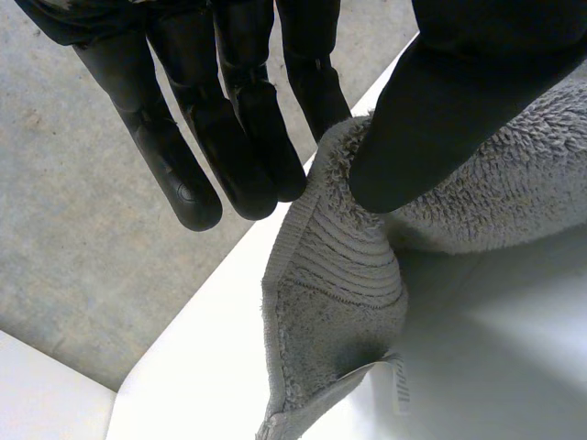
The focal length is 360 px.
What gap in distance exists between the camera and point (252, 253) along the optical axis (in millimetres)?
619

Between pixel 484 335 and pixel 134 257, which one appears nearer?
pixel 484 335

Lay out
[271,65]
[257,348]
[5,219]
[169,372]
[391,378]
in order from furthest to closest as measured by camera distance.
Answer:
[271,65] > [5,219] > [169,372] > [257,348] > [391,378]

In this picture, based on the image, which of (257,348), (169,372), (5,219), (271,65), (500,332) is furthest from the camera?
(271,65)

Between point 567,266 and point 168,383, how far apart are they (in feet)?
1.639

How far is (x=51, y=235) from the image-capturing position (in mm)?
635

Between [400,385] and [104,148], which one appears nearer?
[400,385]

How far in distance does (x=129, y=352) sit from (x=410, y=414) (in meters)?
0.654

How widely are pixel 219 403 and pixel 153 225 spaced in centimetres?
41.7

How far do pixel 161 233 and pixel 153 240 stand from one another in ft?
0.068

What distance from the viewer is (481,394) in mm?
182

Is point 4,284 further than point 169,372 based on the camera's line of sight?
Yes

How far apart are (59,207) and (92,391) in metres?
0.337

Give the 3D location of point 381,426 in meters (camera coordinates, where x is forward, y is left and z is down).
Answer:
(0.211, -0.051, 0.120)

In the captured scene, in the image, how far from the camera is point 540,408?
0.159 metres

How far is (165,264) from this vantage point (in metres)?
0.705

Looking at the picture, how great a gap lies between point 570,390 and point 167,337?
25.32 inches

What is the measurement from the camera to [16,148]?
600 millimetres

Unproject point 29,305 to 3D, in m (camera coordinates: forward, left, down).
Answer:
(0.638, 0.473, 0.148)

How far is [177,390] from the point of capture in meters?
0.469

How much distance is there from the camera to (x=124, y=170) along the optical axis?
658mm

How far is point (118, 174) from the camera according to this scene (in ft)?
2.152

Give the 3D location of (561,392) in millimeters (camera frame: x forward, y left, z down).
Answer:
(158, -118, 75)
